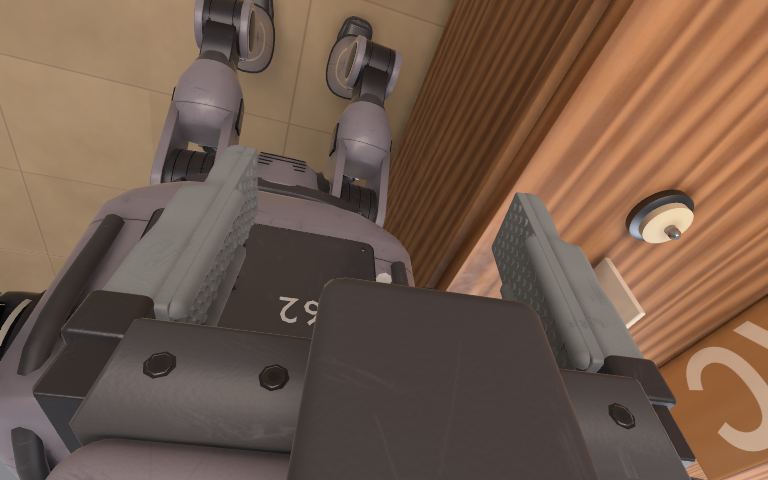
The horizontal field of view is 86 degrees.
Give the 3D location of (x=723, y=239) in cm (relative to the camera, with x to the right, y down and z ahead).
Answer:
(64.0, -0.1, 77.4)

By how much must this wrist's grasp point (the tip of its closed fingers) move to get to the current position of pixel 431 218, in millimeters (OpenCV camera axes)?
(126, -42, 930)

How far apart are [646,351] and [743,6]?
84.2cm

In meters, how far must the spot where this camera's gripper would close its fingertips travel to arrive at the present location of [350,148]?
0.663

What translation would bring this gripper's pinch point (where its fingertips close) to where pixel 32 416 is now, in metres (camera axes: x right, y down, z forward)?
(-0.229, 0.130, 0.110)

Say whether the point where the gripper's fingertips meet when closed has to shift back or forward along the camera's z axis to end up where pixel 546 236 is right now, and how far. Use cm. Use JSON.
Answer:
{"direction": "back", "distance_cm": 2.5}

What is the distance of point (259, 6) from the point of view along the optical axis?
44.10 inches

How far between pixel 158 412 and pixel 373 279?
0.366m

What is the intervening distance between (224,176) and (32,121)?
1.727 meters

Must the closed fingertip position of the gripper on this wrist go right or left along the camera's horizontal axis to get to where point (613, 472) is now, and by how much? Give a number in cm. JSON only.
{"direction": "right", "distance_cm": 3.6}

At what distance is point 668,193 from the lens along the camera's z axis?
670mm

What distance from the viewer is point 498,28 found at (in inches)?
35.48

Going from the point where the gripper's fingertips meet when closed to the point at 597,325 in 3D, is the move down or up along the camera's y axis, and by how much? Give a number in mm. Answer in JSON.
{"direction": "down", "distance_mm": 36}

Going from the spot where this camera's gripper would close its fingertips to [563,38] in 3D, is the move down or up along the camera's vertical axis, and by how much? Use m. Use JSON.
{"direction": "up", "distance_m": 0.257}

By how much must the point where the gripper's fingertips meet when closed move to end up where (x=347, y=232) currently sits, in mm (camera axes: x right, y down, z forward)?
(-41, 6, 307)

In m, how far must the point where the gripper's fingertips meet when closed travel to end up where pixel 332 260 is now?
0.274

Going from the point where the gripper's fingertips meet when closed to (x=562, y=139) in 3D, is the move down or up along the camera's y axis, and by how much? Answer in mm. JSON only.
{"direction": "up", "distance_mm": 130}

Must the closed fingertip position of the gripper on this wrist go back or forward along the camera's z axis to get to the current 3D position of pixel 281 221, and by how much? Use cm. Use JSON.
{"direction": "forward", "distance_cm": 28.6}

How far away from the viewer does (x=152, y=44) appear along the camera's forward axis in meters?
1.241

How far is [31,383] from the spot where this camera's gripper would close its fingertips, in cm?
27.8
